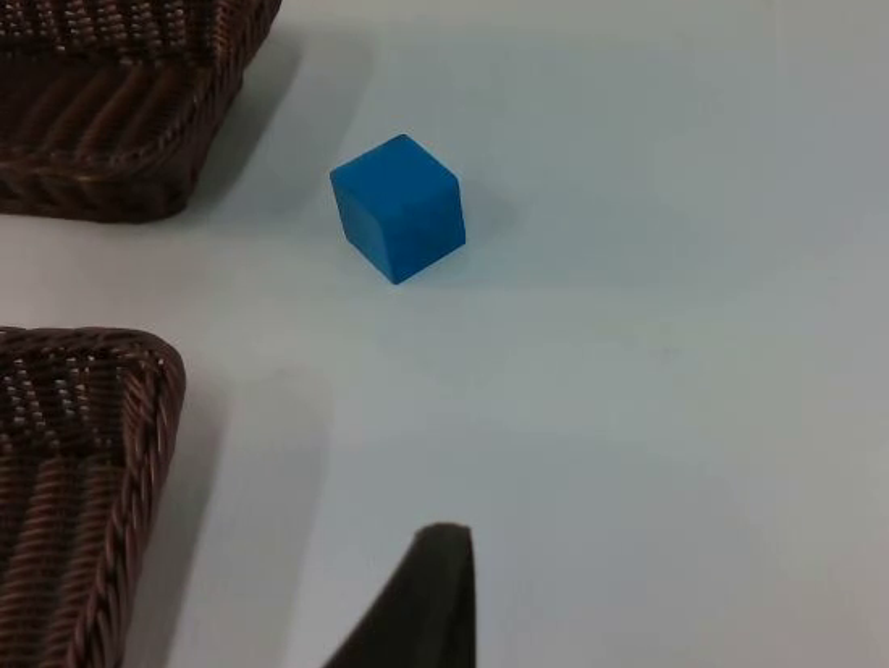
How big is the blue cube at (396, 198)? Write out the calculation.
True size: about 6.7 cm
Edges: (371, 150), (431, 263)
Size in pixels = sqrt((431 - 371)^2 + (263 - 150)^2) = 128 px
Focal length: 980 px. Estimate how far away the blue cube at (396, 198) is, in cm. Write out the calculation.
Depth = focal length * true size / size in pixels = 980 * 6.7 / 128 = 51.3 cm
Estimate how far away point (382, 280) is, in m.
0.530
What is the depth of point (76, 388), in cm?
43.4
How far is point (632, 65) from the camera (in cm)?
64.1
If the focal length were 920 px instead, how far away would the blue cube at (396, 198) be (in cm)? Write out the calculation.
Depth = focal length * true size / size in pixels = 920 * 6.7 / 128 = 48.2 cm
